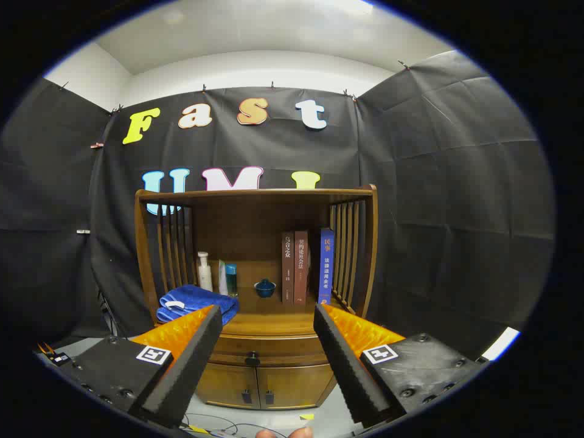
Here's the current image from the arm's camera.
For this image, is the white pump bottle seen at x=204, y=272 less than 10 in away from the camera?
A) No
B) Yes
A) No
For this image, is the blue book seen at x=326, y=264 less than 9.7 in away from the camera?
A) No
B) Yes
A) No
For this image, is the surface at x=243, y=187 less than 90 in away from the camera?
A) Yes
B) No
A) Yes
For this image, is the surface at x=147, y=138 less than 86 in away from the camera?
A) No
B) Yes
B) Yes
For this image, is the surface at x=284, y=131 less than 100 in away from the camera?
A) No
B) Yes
B) Yes
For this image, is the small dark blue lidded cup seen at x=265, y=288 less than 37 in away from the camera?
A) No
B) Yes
B) Yes
